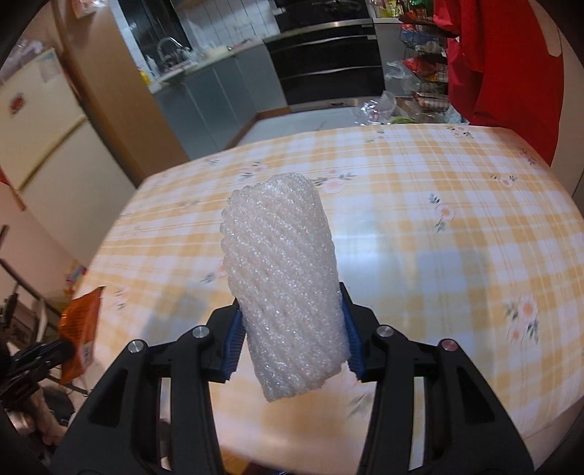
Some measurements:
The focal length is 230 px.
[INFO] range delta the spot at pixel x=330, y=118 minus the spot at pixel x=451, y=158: 132 cm.
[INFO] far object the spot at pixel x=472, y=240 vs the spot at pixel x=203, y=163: The spot at pixel x=203, y=163.
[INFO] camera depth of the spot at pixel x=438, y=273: 21 cm.
